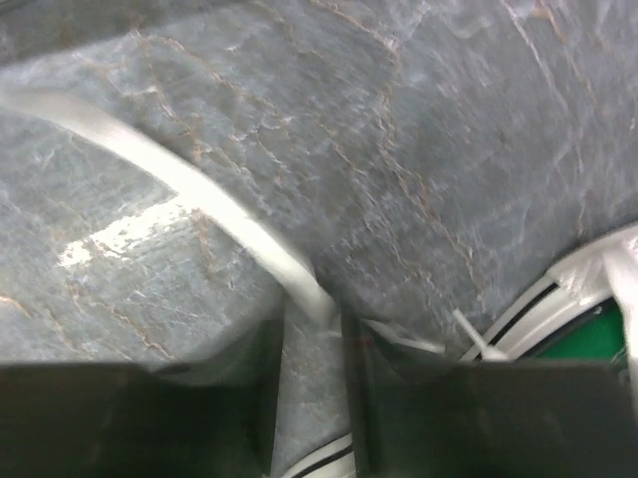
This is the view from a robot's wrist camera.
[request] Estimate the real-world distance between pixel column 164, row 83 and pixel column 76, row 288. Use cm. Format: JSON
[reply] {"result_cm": 8.1}
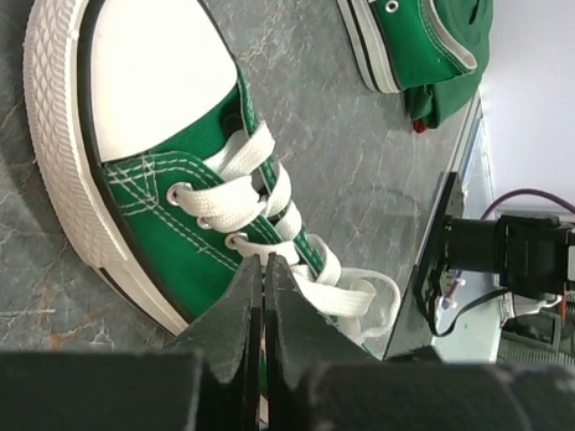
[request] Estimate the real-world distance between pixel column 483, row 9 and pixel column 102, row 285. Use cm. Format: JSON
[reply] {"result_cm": 56.3}
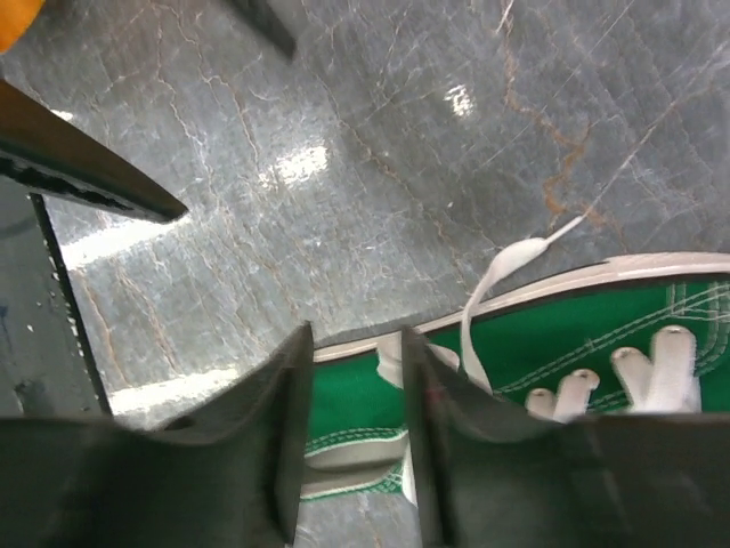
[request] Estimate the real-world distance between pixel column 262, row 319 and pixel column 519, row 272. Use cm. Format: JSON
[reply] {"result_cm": 13.9}
